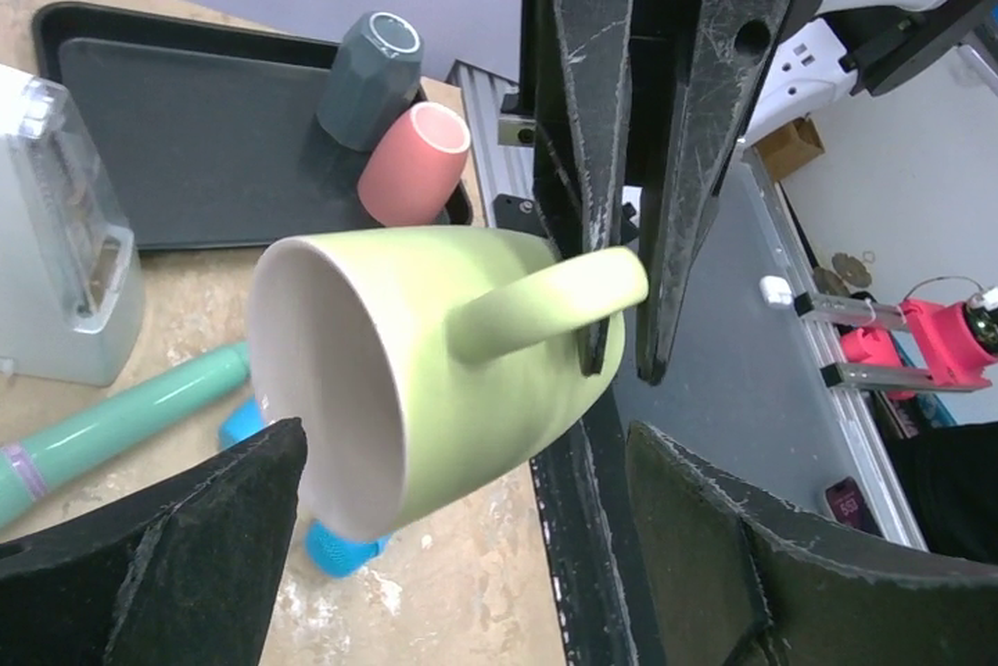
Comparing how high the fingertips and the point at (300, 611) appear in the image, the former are higher.
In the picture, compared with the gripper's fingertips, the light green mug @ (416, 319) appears higher.
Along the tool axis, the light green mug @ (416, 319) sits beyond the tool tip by 0.8 cm.
